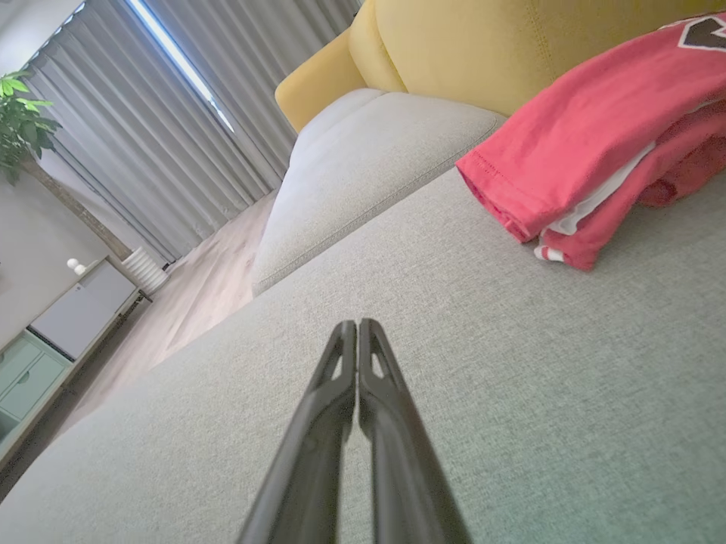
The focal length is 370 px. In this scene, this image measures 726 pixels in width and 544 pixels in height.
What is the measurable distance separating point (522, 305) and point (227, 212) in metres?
3.95

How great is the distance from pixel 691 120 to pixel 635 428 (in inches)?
6.08

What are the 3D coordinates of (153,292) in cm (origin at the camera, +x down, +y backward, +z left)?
(17.7, -325.1, 186.4)

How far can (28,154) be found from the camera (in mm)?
2759

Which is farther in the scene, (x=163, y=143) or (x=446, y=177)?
(x=163, y=143)

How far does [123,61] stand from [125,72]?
8.0 cm

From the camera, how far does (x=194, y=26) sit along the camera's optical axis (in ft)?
10.28

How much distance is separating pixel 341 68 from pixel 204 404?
8.734ft

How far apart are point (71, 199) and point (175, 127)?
1097 millimetres

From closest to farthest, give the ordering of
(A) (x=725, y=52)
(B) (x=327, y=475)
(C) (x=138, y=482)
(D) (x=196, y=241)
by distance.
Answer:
(B) (x=327, y=475) < (A) (x=725, y=52) < (C) (x=138, y=482) < (D) (x=196, y=241)

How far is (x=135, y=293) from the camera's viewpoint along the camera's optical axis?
2.88m

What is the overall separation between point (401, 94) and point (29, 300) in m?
2.74

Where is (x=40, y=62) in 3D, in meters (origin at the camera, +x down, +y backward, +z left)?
(-1.797, -3.115, 2.749)

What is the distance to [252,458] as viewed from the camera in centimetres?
22.8

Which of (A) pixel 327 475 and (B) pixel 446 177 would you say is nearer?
(A) pixel 327 475

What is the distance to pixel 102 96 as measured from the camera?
3.28 meters

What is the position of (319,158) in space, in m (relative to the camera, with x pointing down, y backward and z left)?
(-0.311, -1.045, 0.120)

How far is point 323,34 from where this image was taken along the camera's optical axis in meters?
3.23

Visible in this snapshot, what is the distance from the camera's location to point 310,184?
0.86 metres

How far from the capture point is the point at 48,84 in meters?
3.18

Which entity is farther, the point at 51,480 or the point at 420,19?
the point at 420,19

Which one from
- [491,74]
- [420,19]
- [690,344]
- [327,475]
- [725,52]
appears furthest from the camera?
[420,19]

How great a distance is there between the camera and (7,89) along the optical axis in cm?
258.5
